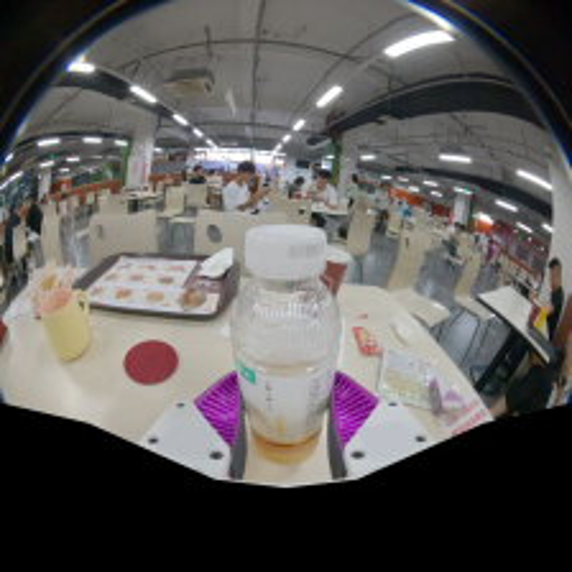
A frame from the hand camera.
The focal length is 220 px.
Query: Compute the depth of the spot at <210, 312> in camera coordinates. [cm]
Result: The camera is 37.8 cm from the spot at <210, 312>.
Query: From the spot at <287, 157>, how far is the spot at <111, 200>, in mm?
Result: Close to 7092 mm.
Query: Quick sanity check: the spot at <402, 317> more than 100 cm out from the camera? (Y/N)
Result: N.
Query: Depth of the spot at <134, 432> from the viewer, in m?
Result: The depth is 0.162 m.
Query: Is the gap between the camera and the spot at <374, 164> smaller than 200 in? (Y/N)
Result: N.
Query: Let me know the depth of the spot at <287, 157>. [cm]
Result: Depth: 726.6 cm.
